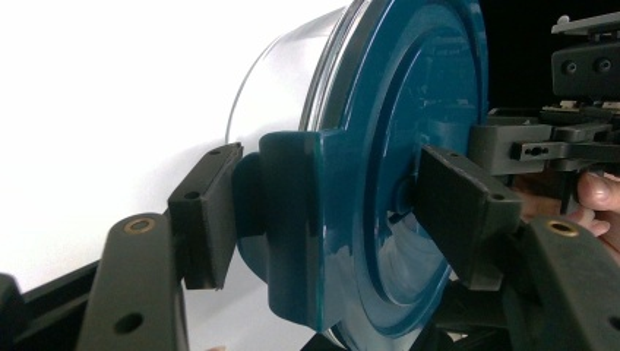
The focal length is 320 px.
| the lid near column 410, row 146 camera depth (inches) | 4.4 |
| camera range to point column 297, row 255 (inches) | 3.5 |
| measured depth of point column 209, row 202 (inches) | 3.0 |
